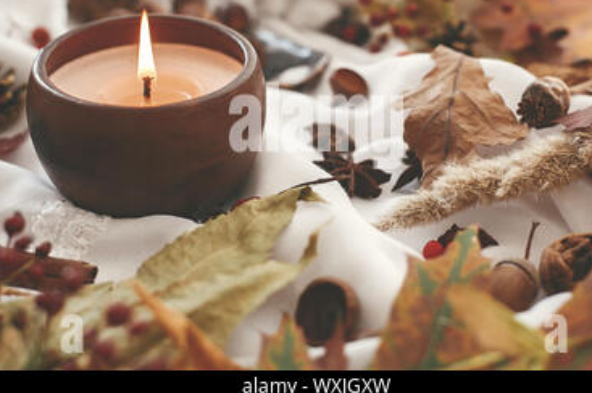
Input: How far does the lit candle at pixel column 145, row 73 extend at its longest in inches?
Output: 2.9
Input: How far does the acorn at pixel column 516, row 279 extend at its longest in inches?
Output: 1.2
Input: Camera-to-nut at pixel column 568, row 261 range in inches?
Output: 17.0
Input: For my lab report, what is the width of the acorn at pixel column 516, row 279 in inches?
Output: 0.7
